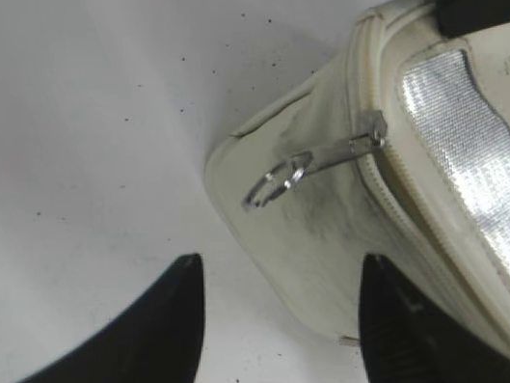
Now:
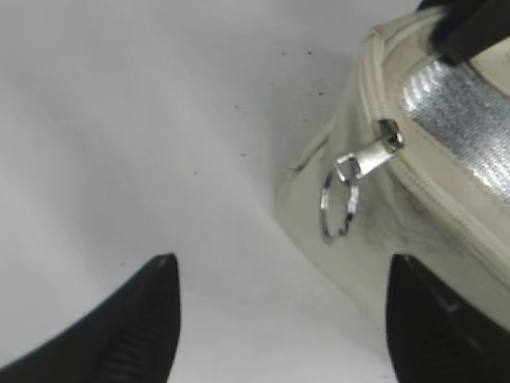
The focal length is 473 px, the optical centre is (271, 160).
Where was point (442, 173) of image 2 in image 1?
[425, 179]
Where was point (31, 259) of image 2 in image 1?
out of view
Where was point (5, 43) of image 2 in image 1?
out of view
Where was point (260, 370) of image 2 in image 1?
hidden
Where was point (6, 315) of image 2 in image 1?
out of view
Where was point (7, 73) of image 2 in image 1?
out of view
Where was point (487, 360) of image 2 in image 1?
on the gripper
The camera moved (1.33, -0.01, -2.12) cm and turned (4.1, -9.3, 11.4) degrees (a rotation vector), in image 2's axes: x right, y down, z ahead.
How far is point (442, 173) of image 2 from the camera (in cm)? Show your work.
Match in image 1: (425, 179)
Lens distortion: small
Without the rotation = (425, 179) rotated by (-4.1, 9.3, -11.4) degrees = (520, 174)
Shift in x = 520 - 442 = 78 px
Pixels from centre = 520 - 271 = 249 px
Depth = (focal length * move right - pixels from centre * move ahead) / shift = (473 * 1.33 - 249 * (-2.12)) / 78 = (629.09 - (-527.88)) / 78 = 1156.97 / 78 = 14.8 cm
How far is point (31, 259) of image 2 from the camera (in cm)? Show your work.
Match in image 1: out of view, so can't triangulate
Depth: about 23.9 cm
